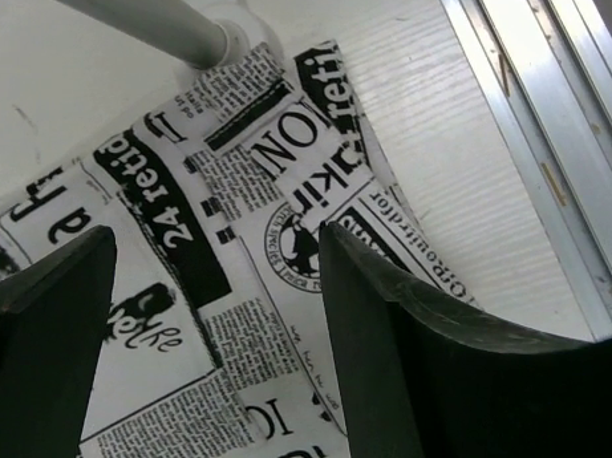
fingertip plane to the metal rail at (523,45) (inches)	5.4
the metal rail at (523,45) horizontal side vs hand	right
